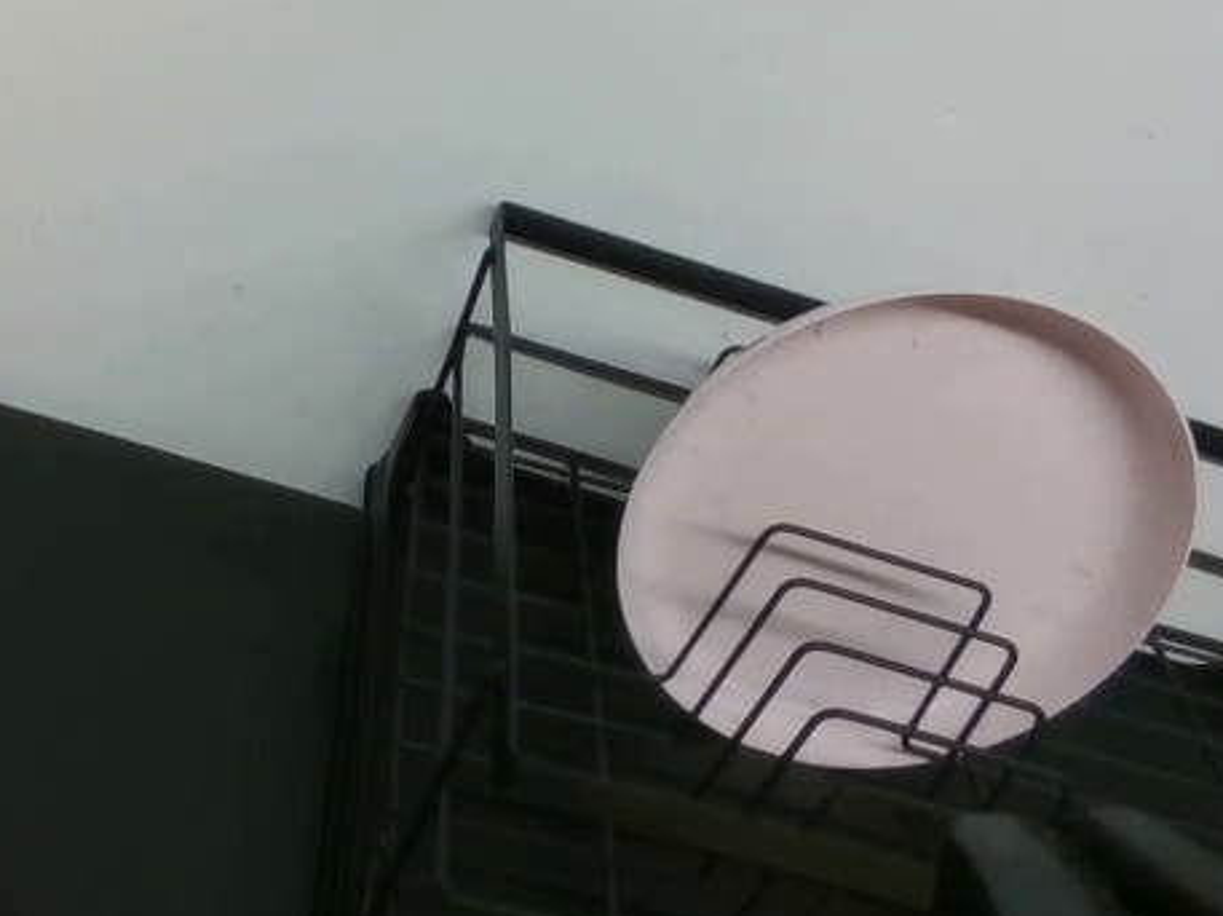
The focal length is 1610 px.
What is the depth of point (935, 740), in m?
0.63
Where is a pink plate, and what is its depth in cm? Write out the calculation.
Location: (980, 437)
Endpoints: (622, 531), (1189, 531)
Size in pixels = 1189 - 622 = 567 px
Real size ~ 19.8 cm
Distance = focal length * real size / size in pixels = 1610 * 19.8 / 567 = 56.2 cm
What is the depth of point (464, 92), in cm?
66.4
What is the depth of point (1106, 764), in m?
0.69
